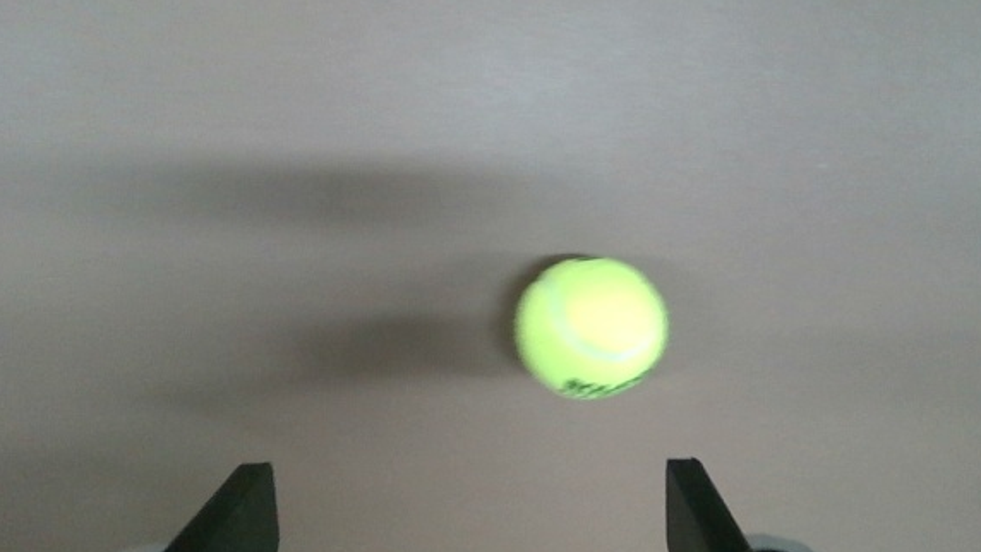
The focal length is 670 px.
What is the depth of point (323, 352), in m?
0.343
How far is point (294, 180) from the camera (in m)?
0.328
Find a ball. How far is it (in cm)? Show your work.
Position in the image: (590, 330)
Endpoints: (513, 328), (669, 328)
Size in the image = 669 - 513 = 156 px
Physical size ≈ 7.4 cm
Depth = focal length * physical size / size in the image = 670 * 7.4 / 156 = 31.8 cm
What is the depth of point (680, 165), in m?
0.343
